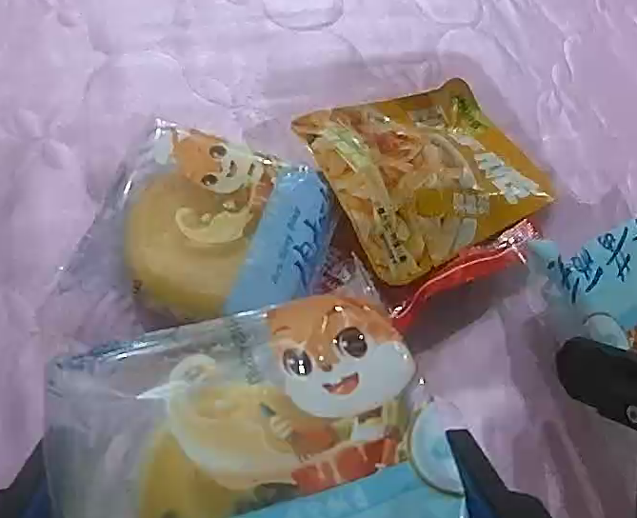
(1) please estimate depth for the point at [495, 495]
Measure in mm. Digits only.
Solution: 88
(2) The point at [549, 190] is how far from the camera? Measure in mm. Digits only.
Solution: 200
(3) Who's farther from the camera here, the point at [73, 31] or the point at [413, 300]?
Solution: point at [73, 31]
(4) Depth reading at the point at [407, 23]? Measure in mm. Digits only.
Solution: 235
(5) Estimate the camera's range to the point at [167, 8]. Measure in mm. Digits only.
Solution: 217
